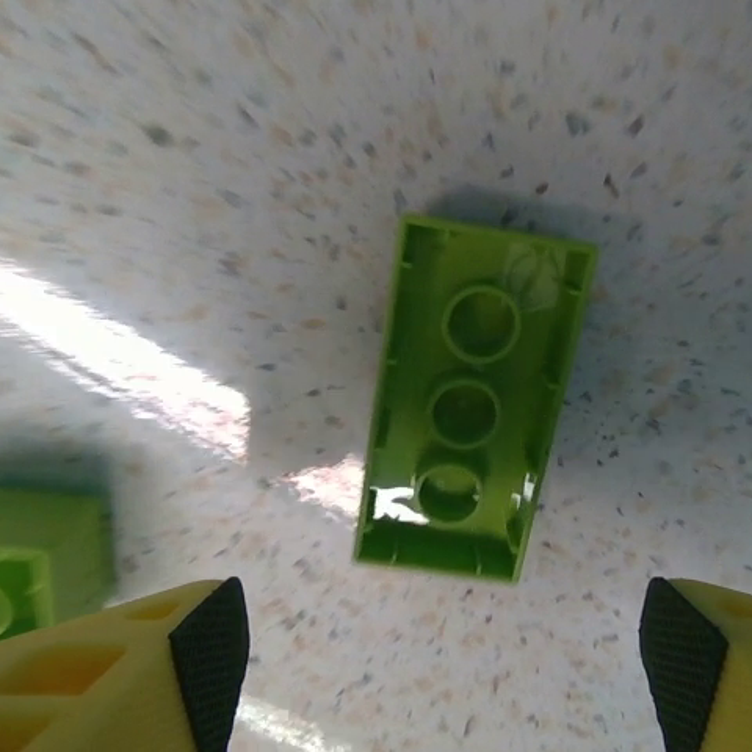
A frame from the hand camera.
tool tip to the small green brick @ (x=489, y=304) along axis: 3 centimetres.
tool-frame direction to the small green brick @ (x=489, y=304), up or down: Up.
